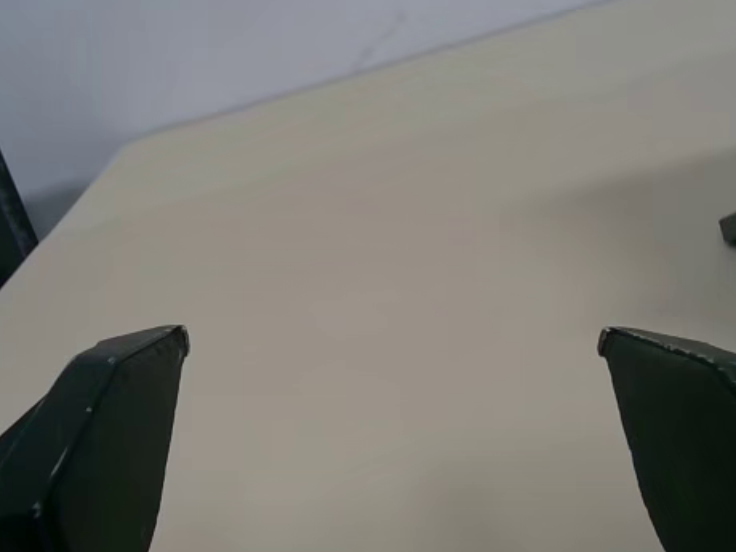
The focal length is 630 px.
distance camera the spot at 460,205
35.1 centimetres
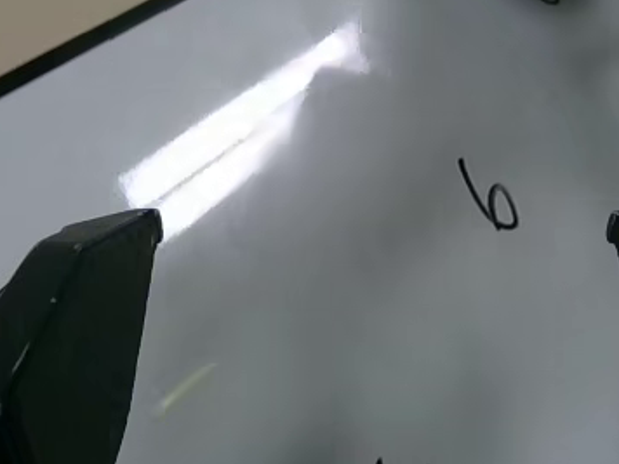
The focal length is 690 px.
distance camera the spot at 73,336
7.3 centimetres
